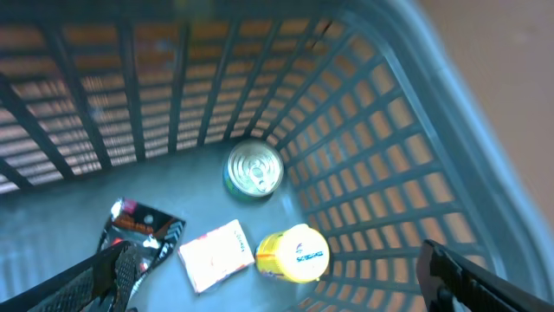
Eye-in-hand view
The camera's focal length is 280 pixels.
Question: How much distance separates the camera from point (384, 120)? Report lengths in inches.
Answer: Somewhere near 10.4in.

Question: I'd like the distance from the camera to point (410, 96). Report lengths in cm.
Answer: Maybe 23.5cm.

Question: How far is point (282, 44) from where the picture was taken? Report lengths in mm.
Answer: 250mm, roughly.

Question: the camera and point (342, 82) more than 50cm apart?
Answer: no

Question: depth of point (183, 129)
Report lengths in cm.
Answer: Roughly 31.3cm from the viewpoint.

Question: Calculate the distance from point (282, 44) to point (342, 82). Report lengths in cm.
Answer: It comes to 7.5cm.

